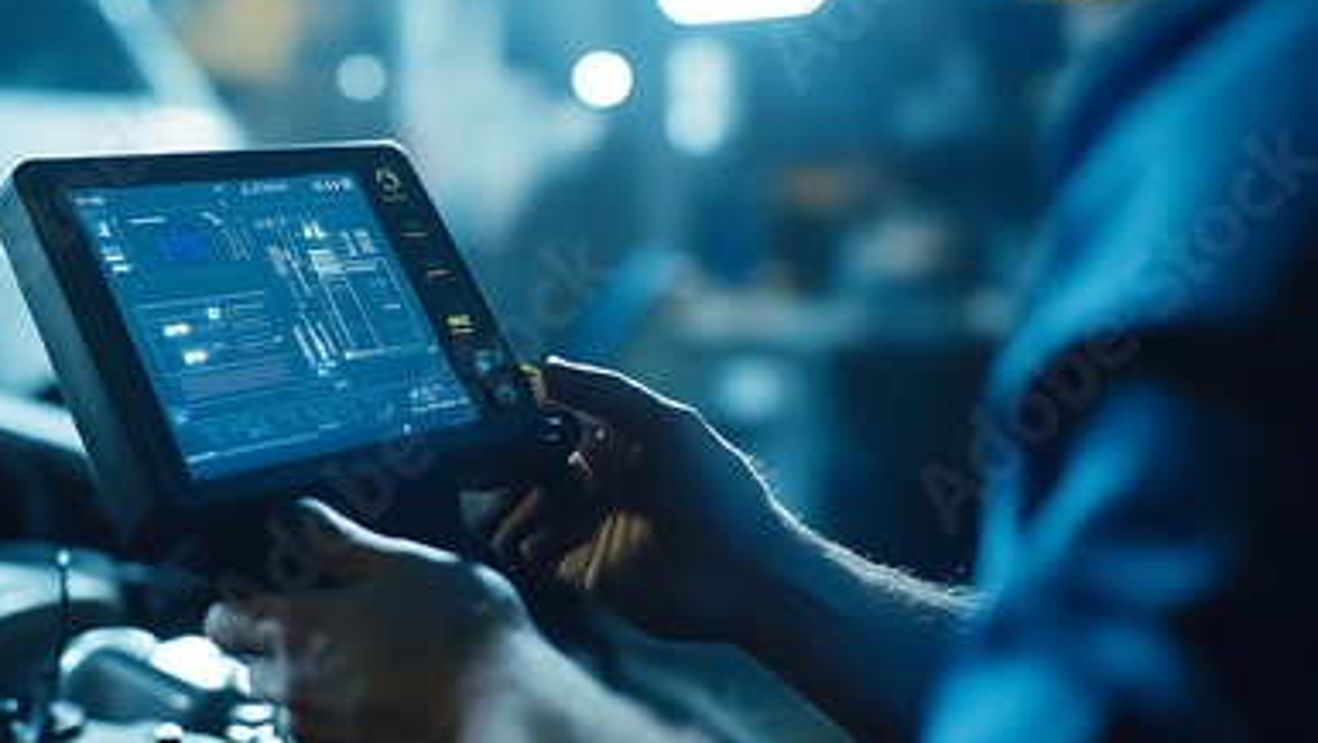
Find the true width of the digital diagnostic tablet at (261, 330).
9.6 inches.
Determine whether the tablet screen at (268, 316) is narrower than 4 inches.
Nope.
What is the Euclidean distance between the tablet screen at (268, 316) and the digital diagnostic tablet at (261, 330)?
0.4 inches.
How far away does the digital diagnostic tablet at (261, 330) sit from the point where this was shot?
43.2 inches.
The tablet screen at (268, 316) — depth?
43.5 inches.
